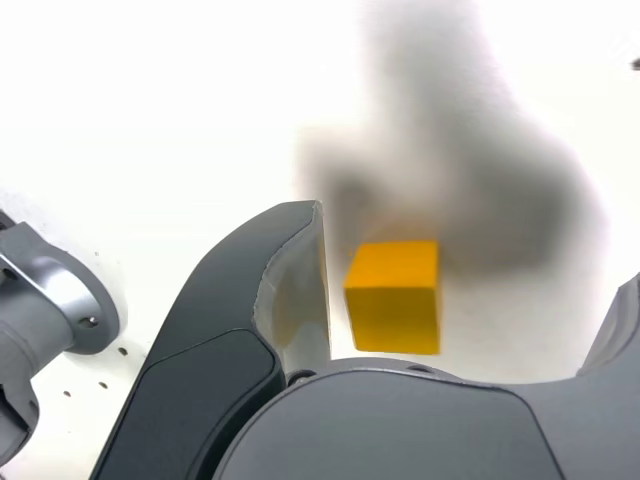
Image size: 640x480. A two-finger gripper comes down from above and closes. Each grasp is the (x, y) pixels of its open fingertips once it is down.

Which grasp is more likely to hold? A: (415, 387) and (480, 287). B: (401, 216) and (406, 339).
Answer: B

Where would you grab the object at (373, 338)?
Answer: [[327, 243], [472, 323]]

